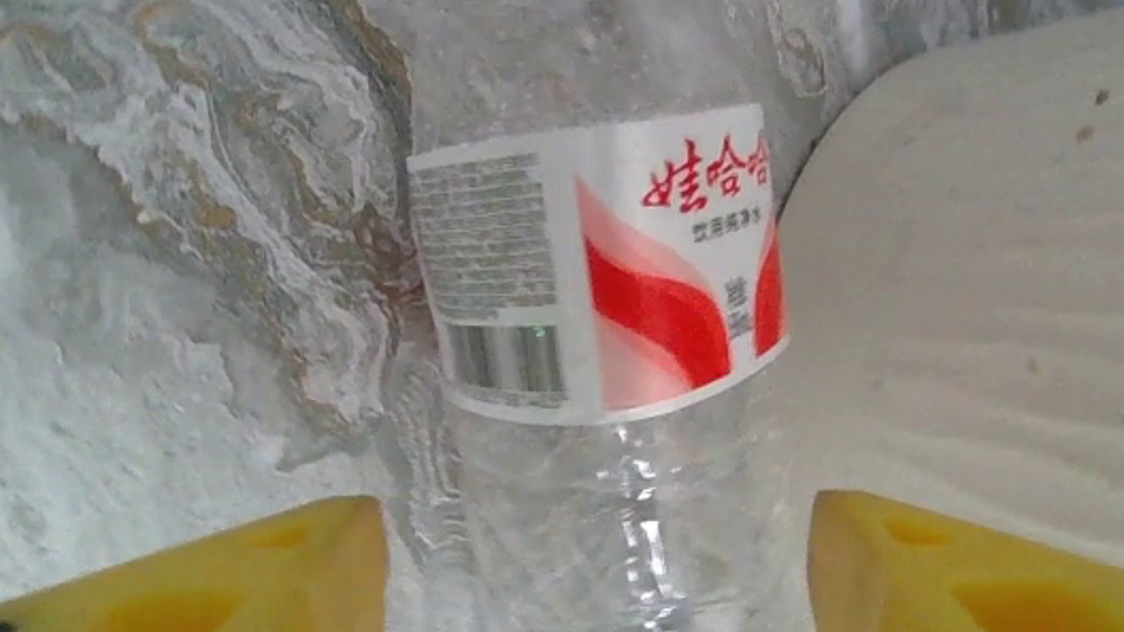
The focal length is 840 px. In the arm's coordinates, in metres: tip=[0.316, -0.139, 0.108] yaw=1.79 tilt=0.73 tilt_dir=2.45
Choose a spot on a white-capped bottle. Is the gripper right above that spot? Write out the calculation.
White-capped bottle: at (603, 271)
Spot straight below the gripper: (325, 390)
Error right in the picture: about 0.023 m
Error up in the picture: about 0.028 m
Picture right, in the arm's axes = (cos(yaw), sin(yaw)) = (cos(1.79), sin(1.79)) = (-0.217, 0.976)
Picture up, in the arm's axes = (-sin(yaw), cos(yaw)) = (-0.976, -0.217)
Move = error right * picture right + error up * picture up = 0.023 * (-0.217, 0.976) + 0.028 * (-0.976, -0.217) = (-0.032, 0.016) m
Goal = tip + move = (0.316, -0.139) + (-0.032, 0.016) = (0.284, -0.123) m
Length of the move = sqrt((-0.032)^2 + 0.016^2) = 0.036 m
Lined up (within 0.02 m)? 0.036 >= 0.02, so no
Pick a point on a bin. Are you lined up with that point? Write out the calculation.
Bin: at (1039, 309)
Spot straight below the gripper: (325, 390)
Error right in the picture: about 0.113 m
Error up in the picture: about 0.017 m
Picture right, in the arm's axes = (cos(yaw), sin(yaw)) = (cos(1.79), sin(1.79)) = (-0.217, 0.976)
Picture up, in the arm's axes = (-sin(yaw), cos(yaw)) = (-0.976, -0.217)
Move = error right * picture right + error up * picture up = 0.113 * (-0.217, 0.976) + 0.017 * (-0.976, -0.217) = (-0.041, 0.107) m
Goal = tip + move = (0.316, -0.139) + (-0.041, 0.107) = (0.275, -0.032) m
Length of the move = sqrt((-0.041)^2 + 0.107^2) = 0.115 m
Lined up (within 0.02 m)? 0.115 >= 0.02, so no
